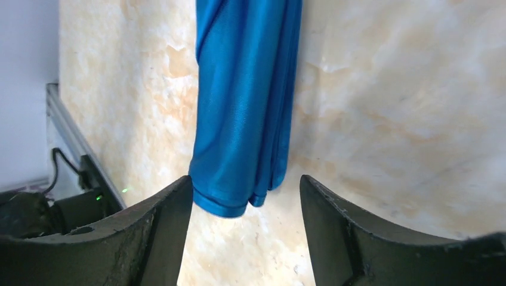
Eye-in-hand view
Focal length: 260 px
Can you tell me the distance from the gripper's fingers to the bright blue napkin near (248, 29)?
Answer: Roughly 8.7 cm
